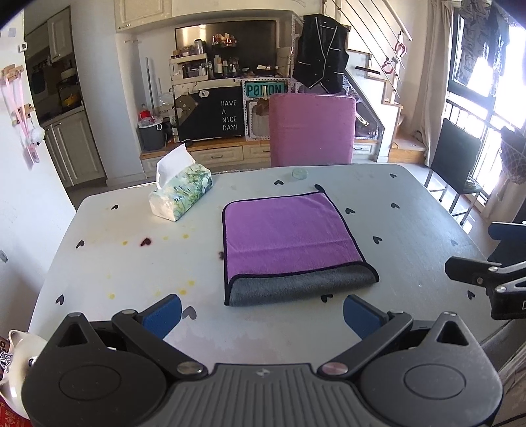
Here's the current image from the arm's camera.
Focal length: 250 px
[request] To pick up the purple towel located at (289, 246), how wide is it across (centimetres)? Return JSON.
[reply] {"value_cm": 29.4}
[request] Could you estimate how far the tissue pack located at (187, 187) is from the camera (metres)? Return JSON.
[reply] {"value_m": 0.596}
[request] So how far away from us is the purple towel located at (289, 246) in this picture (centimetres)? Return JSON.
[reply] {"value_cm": 52.7}
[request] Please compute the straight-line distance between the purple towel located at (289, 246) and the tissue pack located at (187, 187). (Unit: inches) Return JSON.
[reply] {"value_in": 11.7}
